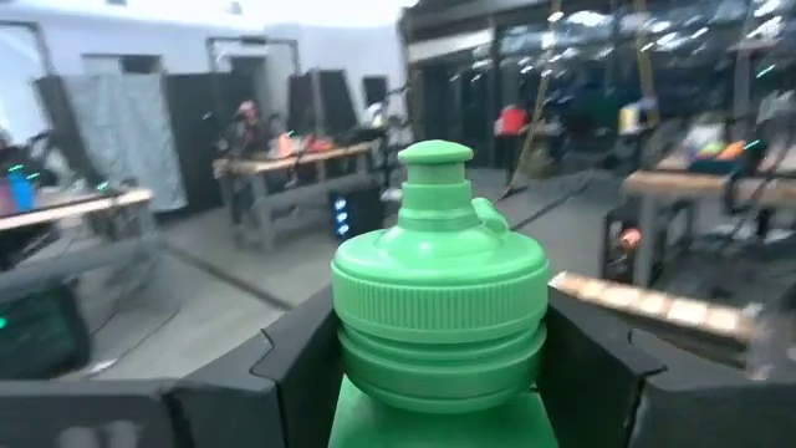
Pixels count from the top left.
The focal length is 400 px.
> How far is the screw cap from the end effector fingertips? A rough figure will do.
Measured at the fingertips, my distance to the screw cap is 4 centimeters.
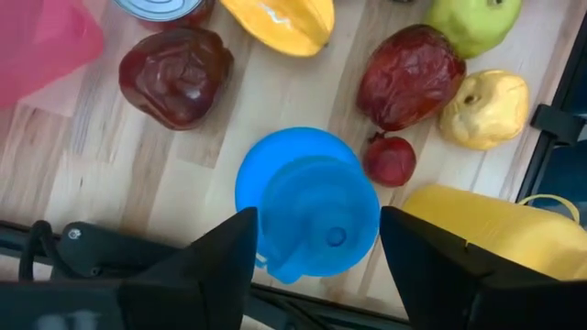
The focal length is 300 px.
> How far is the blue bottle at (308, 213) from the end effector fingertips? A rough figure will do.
Measured at the fingertips, my distance to the blue bottle at (308, 213) is 1 centimeter.
